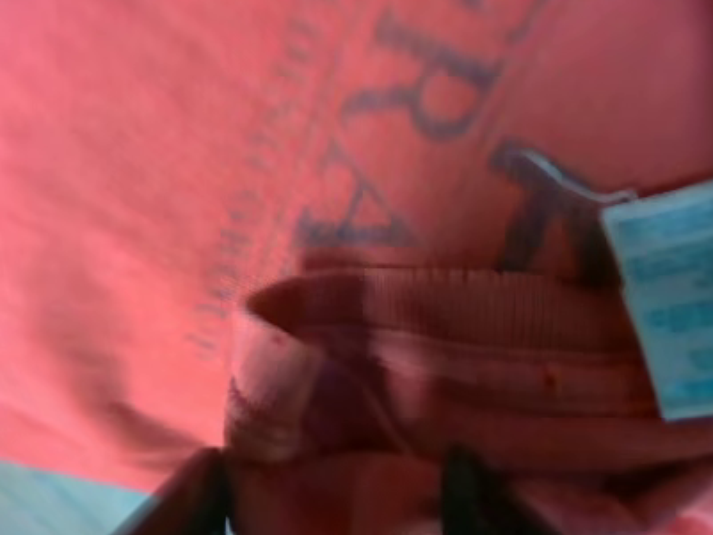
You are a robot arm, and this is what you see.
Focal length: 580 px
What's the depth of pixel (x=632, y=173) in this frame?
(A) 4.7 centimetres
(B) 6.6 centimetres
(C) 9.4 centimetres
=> (C)
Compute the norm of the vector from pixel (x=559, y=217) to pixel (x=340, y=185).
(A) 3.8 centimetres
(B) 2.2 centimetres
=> (A)
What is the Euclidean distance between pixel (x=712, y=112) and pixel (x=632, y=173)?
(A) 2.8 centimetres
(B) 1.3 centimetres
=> (B)
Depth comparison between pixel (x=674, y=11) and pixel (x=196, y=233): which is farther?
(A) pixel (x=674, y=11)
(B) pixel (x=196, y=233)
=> (B)
